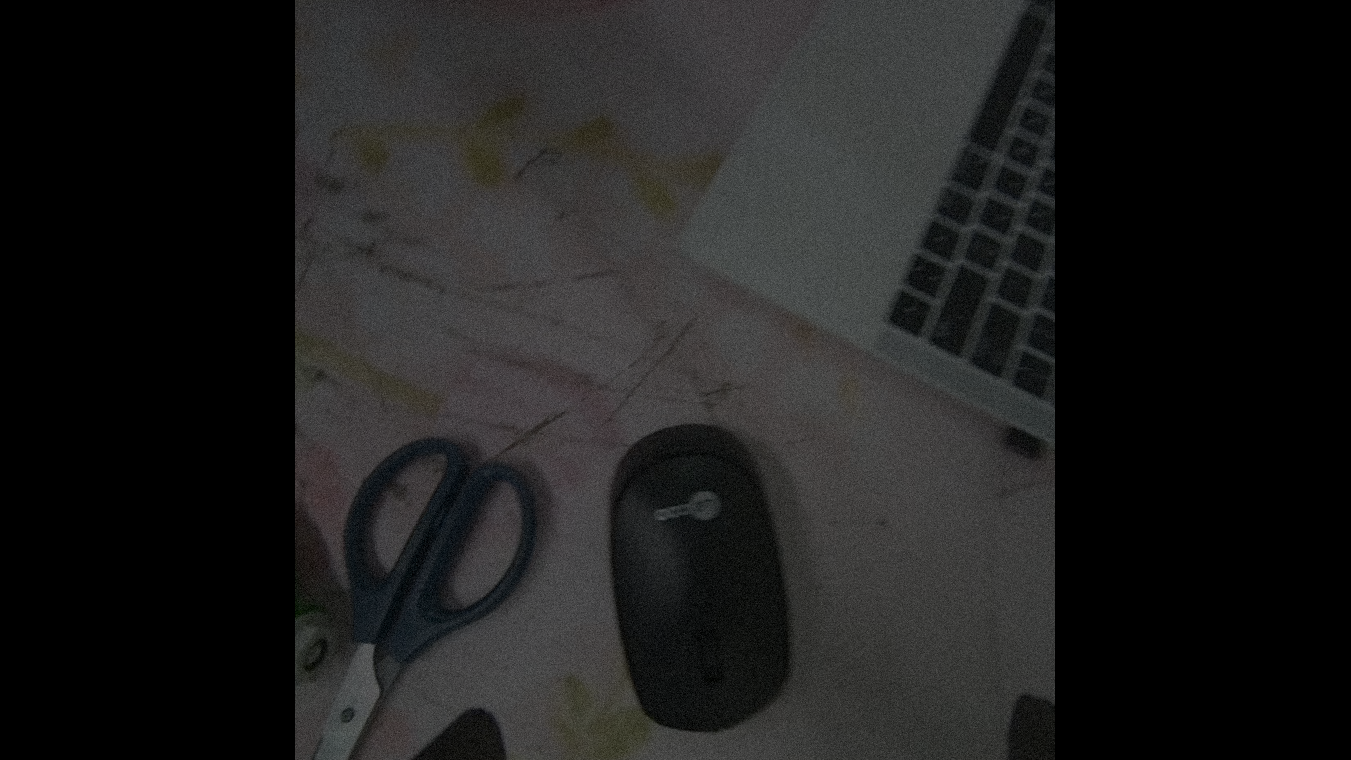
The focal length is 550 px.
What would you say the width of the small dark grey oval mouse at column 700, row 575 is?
57 millimeters.
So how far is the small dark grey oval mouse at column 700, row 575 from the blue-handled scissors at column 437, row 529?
99 millimeters.
